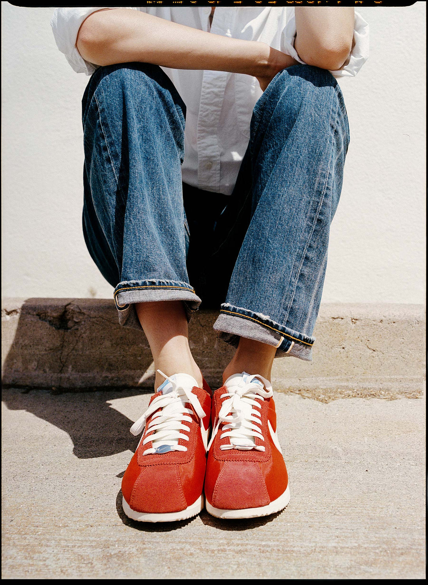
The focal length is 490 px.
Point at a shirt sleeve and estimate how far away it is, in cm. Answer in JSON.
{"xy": [70, 30], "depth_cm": 73.8}
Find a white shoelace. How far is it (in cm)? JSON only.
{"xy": [168, 419], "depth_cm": 67.6}
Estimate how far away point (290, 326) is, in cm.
70.8
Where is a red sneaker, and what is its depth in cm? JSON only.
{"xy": [169, 454], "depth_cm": 63.3}
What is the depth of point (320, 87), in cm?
75.6
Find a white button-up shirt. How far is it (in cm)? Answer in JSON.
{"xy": [214, 88], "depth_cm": 92.4}
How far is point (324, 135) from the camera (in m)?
0.731
